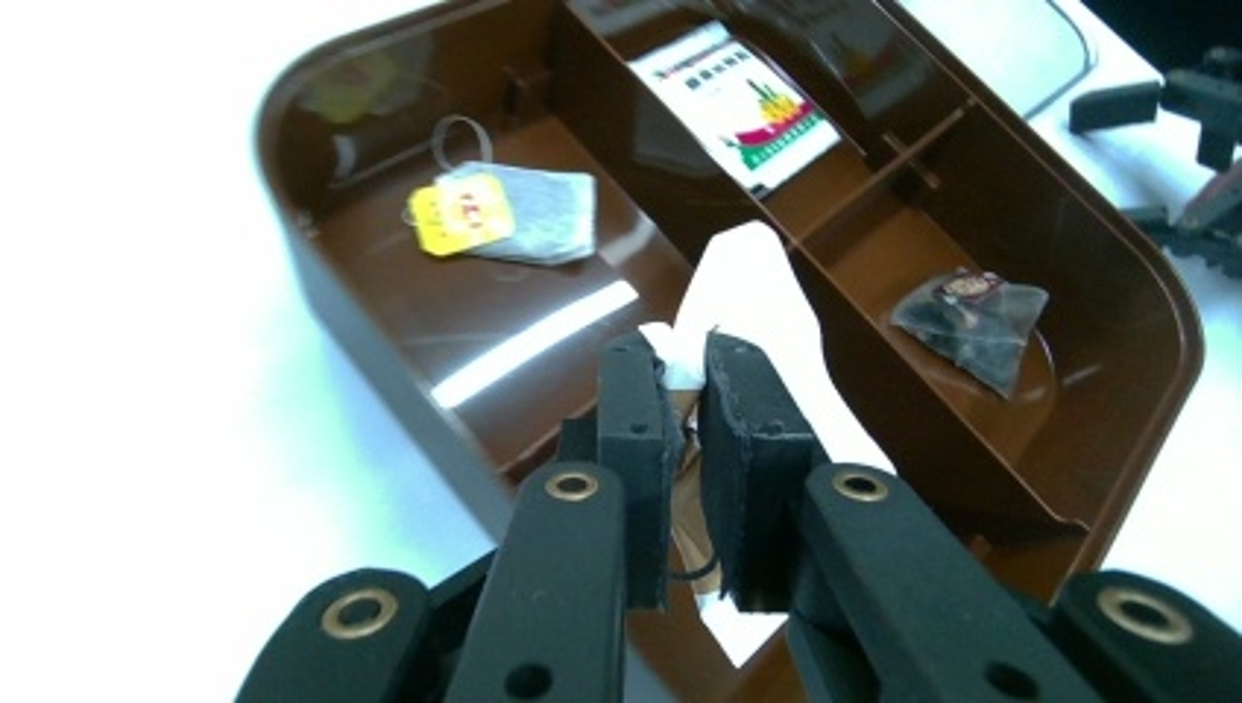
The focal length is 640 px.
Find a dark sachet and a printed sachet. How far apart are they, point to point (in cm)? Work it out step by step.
Dark sachet: pixel (971, 320), depth ≈ 25.2 cm
Printed sachet: pixel (742, 112), depth ≈ 28.3 cm
Difference across the image ≈ 12.7 cm
Depth difference = 28.3 − 25.2 = 3.1 cm
Distance = √(difference across the image² + depth difference²) = √(12.7² + 3.1²) = 13.1 cm
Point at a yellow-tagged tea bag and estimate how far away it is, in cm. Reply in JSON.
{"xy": [505, 212], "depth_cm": 22.9}
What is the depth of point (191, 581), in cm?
17.2
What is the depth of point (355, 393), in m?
0.20
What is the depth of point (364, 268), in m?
0.22
